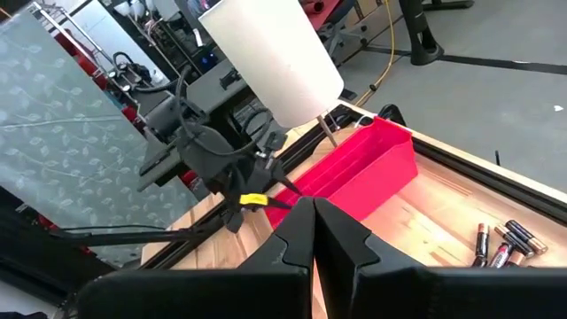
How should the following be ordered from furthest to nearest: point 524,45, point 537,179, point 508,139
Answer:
point 524,45
point 508,139
point 537,179

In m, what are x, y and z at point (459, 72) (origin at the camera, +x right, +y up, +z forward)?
(1.258, 0.670, 2.136)

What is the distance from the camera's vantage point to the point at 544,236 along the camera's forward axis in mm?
362

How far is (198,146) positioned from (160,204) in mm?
2255

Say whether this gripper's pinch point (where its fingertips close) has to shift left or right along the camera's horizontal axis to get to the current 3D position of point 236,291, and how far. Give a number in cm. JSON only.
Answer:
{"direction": "left", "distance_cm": 1.7}

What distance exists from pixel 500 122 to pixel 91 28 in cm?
320.9

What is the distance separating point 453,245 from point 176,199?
7.731 feet

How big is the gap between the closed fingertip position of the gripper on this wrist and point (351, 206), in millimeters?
405

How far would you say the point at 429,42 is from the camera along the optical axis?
245.8 centimetres

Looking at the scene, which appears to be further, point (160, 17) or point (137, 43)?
point (160, 17)

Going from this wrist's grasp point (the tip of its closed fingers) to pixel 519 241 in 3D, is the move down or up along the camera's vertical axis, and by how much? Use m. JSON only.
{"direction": "down", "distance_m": 0.082}

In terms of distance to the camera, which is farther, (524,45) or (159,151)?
(524,45)

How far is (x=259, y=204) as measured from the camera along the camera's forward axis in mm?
472

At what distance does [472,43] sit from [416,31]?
17.56 inches

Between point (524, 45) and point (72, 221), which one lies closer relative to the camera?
point (524, 45)

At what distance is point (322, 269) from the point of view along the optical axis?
3.49 inches

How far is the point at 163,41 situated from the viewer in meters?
3.175

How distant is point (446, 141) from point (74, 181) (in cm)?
255.1

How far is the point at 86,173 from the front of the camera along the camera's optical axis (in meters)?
2.093

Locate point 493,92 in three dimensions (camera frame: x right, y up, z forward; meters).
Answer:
(1.284, 0.439, 1.807)

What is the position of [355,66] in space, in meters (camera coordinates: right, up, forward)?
(0.706, 1.035, 3.130)

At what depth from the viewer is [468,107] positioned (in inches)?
71.99

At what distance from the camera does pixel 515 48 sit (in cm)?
199.1

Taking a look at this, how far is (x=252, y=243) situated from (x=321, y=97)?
0.353 metres

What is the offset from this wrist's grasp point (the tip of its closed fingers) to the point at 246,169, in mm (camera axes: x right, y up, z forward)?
(-76, 7, 321)

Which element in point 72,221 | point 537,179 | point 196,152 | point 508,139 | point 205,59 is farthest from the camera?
point 205,59

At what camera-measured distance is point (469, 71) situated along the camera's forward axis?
2.075 metres
